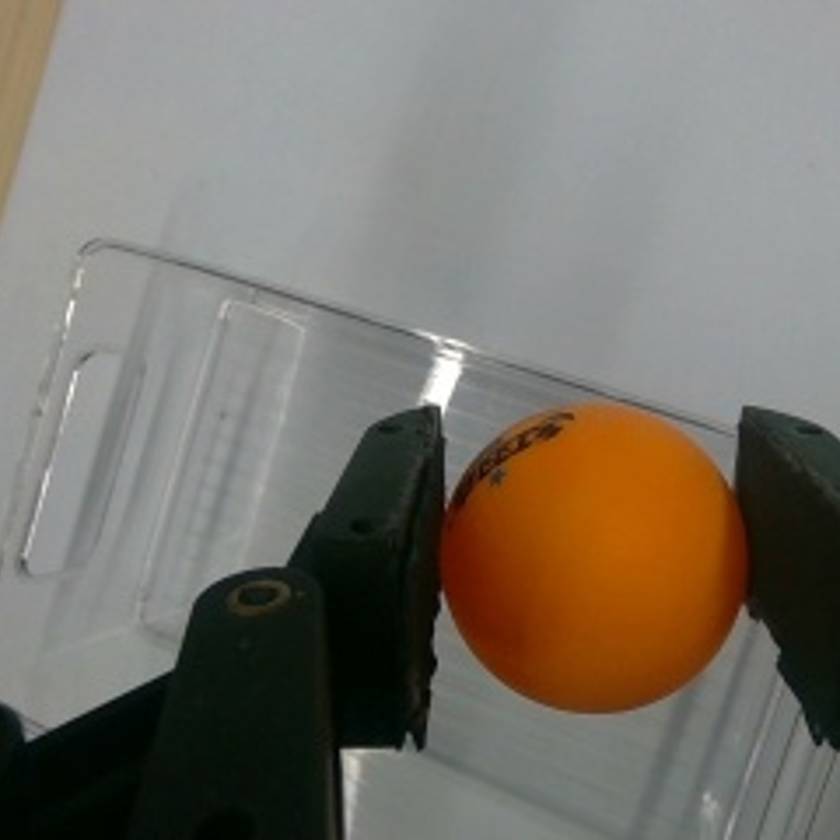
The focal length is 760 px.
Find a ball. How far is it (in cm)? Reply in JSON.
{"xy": [596, 558], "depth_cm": 7.6}
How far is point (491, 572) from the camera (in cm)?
8.0
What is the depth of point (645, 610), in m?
0.076
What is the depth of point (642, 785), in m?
0.276
